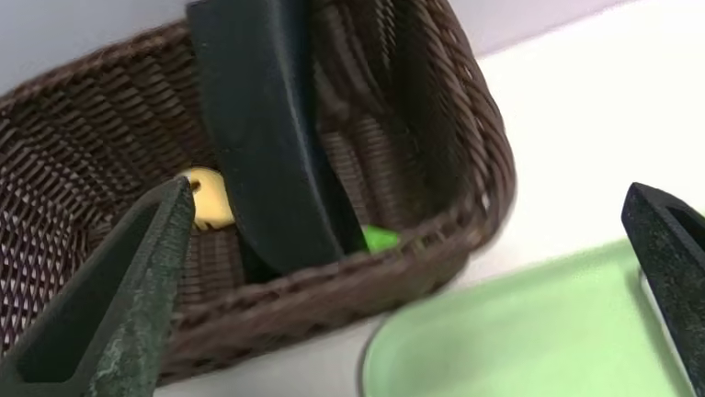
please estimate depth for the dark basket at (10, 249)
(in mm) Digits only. 345
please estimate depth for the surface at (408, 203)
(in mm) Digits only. 332
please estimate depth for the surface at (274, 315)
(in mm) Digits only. 219
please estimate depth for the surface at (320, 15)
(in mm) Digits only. 335
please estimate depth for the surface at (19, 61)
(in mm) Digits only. 346
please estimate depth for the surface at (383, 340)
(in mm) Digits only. 291
